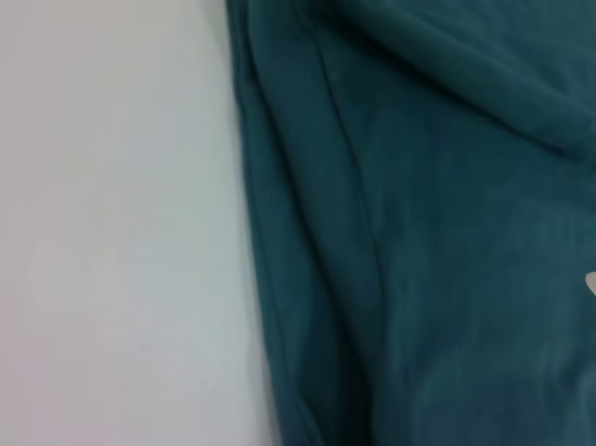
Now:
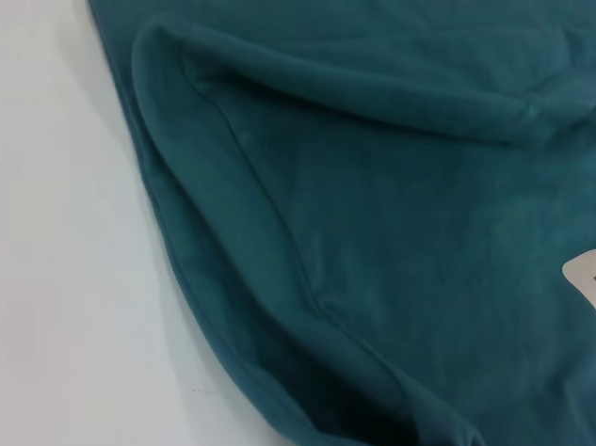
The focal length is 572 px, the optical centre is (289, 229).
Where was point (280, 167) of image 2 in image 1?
[360, 111]
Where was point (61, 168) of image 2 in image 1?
[163, 56]
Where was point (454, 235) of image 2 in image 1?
[501, 219]
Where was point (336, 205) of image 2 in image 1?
[403, 162]
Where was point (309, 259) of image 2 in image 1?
[370, 203]
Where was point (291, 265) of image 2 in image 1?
[352, 205]
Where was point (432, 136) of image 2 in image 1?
[500, 124]
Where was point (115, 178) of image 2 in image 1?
[210, 79]
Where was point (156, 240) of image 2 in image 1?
[236, 147]
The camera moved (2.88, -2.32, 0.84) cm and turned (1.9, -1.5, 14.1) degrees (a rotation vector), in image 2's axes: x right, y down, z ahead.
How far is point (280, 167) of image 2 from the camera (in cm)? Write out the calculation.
Match in image 1: (360, 111)
Lens distortion: small
Without the rotation = (360, 111) rotated by (-1.9, 1.5, -14.1) degrees = (346, 115)
Disparity in x = 346 − 280 = 66 px
Pixels from centre = 346 − 289 = 57 px
Depth = (focal length × move right − pixels from centre × move ahead) / disparity = (572 × 2.88 − 57 × 0.84) / 66 = (1647.36 − 47.88) / 66 = 1599.48 / 66 = 24.2 cm
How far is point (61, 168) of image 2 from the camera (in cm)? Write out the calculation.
Match in image 1: (163, 56)
Lens distortion: small
Without the rotation = (163, 56) rotated by (-1.9, 1.5, -14.1) degrees = (144, 111)
Disparity in x = 144 − 61 = 83 px
Pixels from centre = 144 − 289 = -145 px
Depth = (focal length × move right − pixels from centre × move ahead) / disparity = (572 × 2.88 − (-145) × 0.84) / 83 = (1647.36 − (-121.8)) / 83 = 1769.16 / 83 = 21.3 cm
